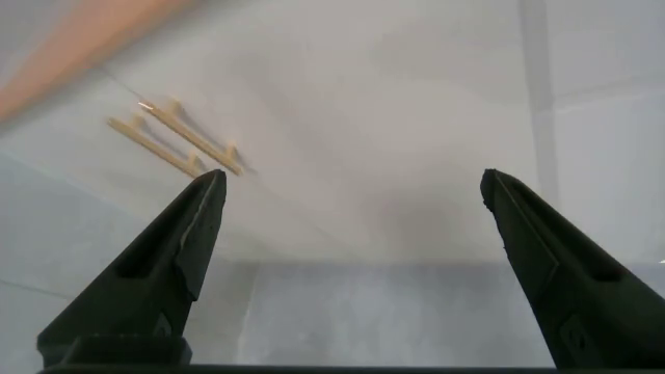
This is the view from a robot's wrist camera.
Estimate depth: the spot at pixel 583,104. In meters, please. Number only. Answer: 0.294
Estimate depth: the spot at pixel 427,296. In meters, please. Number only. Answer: 0.827
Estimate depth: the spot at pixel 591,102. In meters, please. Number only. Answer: 0.291
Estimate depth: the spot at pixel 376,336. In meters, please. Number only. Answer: 0.849
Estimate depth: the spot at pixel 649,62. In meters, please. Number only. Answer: 0.252
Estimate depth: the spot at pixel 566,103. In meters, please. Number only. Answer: 0.296
